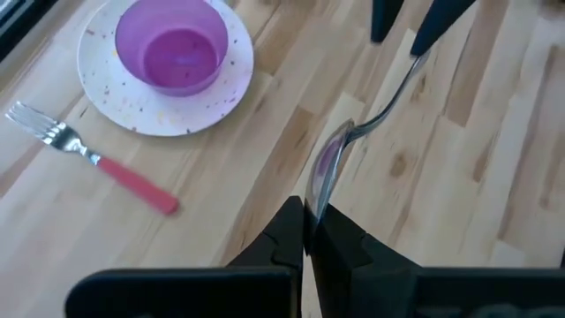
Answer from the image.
Find the real distance, not the image one, between the round white plate at 231,88 and the purple bowl at 172,44. (in cm)
=> 9.1 centimetres
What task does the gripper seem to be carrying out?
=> It seems to be handling a metal spoon, perhaps while setting or clearing a table.
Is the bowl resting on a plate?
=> Yes, the bowl is resting on a plate.
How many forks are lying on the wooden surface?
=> One fork
